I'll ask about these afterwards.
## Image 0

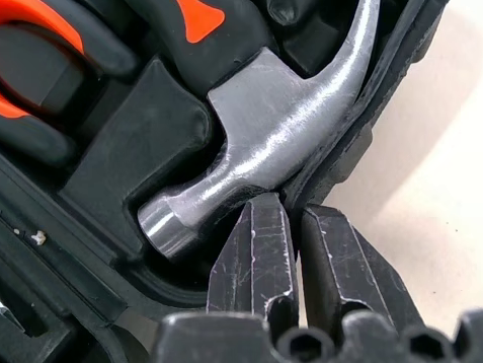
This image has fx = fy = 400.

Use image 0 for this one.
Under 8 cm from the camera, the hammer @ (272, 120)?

No

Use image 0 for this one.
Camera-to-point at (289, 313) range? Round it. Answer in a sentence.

From where the picture was taken, the point at (289, 313) is about 7 cm away.

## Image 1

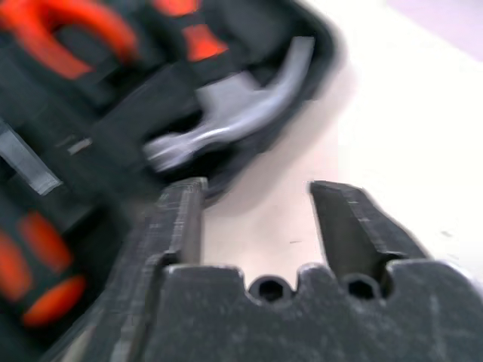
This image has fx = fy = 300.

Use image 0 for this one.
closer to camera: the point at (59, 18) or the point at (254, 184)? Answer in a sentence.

From the camera's viewpoint, the closer of the point at (59, 18) and the point at (254, 184) is the point at (254, 184).

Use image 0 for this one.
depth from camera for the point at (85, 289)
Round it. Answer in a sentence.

The z-distance from the camera to the point at (85, 289) is 12 cm.

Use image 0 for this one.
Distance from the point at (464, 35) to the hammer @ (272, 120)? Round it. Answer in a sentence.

The hammer @ (272, 120) and the point at (464, 35) are 9 cm apart.

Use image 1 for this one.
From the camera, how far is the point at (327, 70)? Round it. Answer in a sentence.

From the lens, the point at (327, 70) is about 16 cm away.

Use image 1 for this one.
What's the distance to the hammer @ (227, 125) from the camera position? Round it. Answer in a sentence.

The hammer @ (227, 125) has a depth from the camera of 15 cm.

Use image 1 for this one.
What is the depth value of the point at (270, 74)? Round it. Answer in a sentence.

Relative to the camera, the point at (270, 74) sits at a depth of 16 cm.

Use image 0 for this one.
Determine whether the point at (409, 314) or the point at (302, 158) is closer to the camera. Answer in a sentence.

Weighing the point at (409, 314) against the point at (302, 158) for camera distance, the nearer is the point at (409, 314).

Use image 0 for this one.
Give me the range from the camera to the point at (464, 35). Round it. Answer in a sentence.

The camera's distance to the point at (464, 35) comes out to 14 cm.

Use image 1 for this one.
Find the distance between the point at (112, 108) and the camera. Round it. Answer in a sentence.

The point at (112, 108) lies at roughly 16 cm from the camera.

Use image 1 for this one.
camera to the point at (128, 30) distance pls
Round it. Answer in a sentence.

The distance between the lens and the point at (128, 30) is 17 cm.

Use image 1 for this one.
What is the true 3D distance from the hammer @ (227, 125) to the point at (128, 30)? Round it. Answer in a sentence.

Measured in 3D, the distance from the hammer @ (227, 125) to the point at (128, 30) is 9 cm.

